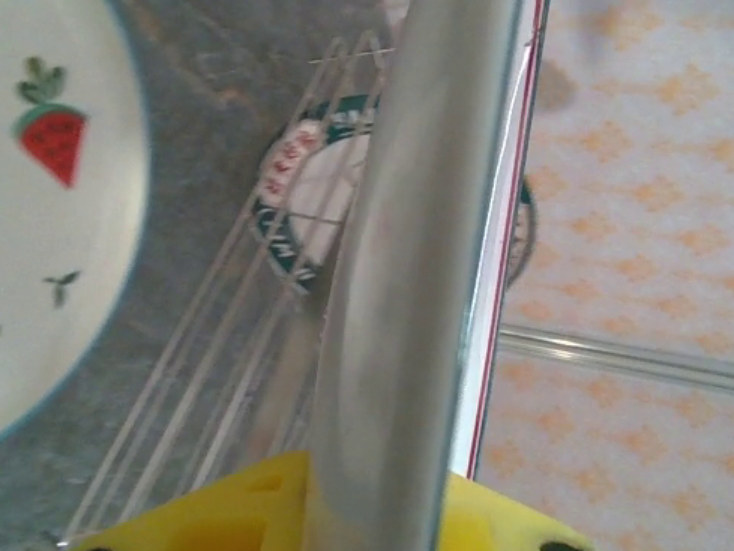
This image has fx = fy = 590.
Q: Depth of the point at (x=159, y=155) from the viewer?
A: About 30.6 cm
Q: Depth of the point at (x=703, y=454) from the viewer?
A: About 85.9 cm
Q: Depth of the point at (x=559, y=394) from the viewer?
A: About 94.5 cm
Q: Depth of the point at (x=104, y=538) from the viewer?
A: About 6.5 cm
Q: Depth of the point at (x=592, y=307) from the viewer?
A: About 89.2 cm
Q: Depth of the point at (x=607, y=290) from the viewer?
A: About 84.9 cm
